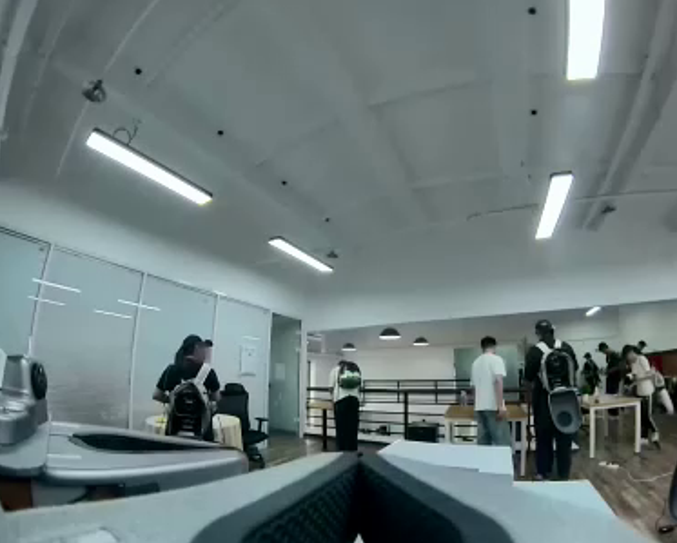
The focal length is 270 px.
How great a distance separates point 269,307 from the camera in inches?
187.59

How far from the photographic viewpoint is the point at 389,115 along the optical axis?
2.654 metres

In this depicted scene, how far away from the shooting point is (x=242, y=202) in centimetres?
403.0

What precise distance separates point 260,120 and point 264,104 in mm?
219

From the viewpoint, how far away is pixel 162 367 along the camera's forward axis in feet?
9.526

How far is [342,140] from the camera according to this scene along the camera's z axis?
9.945 feet

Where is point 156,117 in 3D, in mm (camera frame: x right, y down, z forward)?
(-1946, -1712, 2572)

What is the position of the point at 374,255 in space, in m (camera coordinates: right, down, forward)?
(0.710, -0.330, 5.379)

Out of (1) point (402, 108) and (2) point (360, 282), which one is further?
(2) point (360, 282)

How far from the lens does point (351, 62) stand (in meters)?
2.156

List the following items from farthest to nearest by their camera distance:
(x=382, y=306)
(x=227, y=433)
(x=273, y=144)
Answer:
(x=382, y=306), (x=273, y=144), (x=227, y=433)

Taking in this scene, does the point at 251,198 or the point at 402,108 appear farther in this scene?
the point at 251,198

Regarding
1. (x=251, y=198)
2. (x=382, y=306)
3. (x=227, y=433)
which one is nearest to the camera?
(x=227, y=433)

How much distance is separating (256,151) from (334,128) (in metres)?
0.987

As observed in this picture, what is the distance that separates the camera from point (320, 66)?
2.201m

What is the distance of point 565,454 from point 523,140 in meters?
3.464

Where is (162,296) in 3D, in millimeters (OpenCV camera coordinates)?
(-2226, 260, 3166)

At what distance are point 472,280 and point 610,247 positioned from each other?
7.960 ft

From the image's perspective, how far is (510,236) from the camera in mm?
4189

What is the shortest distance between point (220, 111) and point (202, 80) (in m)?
0.391

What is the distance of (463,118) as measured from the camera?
2.546 meters

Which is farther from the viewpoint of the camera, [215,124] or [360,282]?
[360,282]

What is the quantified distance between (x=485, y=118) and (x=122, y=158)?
3363mm
